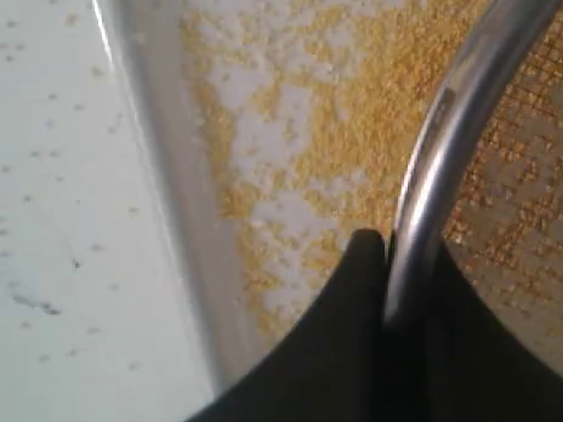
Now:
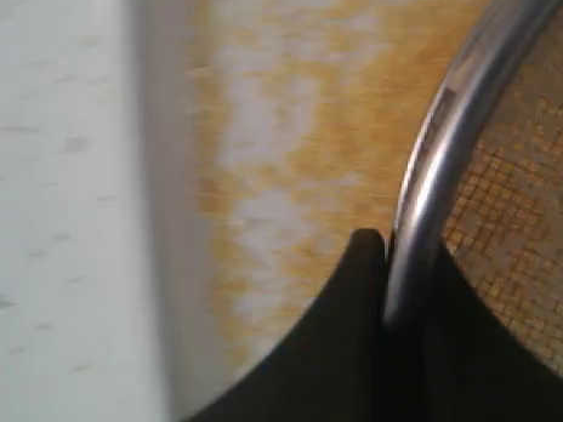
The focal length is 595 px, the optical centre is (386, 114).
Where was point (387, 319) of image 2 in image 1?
on the gripper
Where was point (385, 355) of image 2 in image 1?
on the gripper
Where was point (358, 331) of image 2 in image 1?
on the gripper
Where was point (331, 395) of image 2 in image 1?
on the gripper
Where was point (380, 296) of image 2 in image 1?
on the gripper
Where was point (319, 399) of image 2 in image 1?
on the gripper
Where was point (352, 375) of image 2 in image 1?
on the gripper
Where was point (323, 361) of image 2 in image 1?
on the gripper
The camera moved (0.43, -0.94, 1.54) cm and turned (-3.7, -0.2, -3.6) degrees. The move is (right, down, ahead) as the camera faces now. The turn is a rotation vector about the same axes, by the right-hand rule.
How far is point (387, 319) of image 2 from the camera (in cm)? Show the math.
In image 1: it moves with the camera, so can't triangulate
Depth by eye ≈ 9.1 cm
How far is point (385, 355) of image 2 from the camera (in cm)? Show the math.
In image 1: it moves with the camera, so can't triangulate
Depth by eye ≈ 8.8 cm
